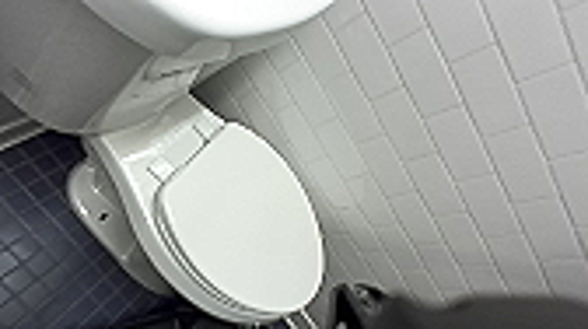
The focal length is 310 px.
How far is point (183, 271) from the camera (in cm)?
58.7
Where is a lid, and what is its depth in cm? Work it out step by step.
Location: (236, 211)
Edges: (191, 164), (313, 295)
Span in the image = √((313 − 191)² + (295 − 164)²) = 179 px
True span ≈ 42.4 cm
Depth = focal length × true span / span in the image = 310 × 42.4 / 179 = 73.4 cm
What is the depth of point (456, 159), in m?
0.611
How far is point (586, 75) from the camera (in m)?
0.459
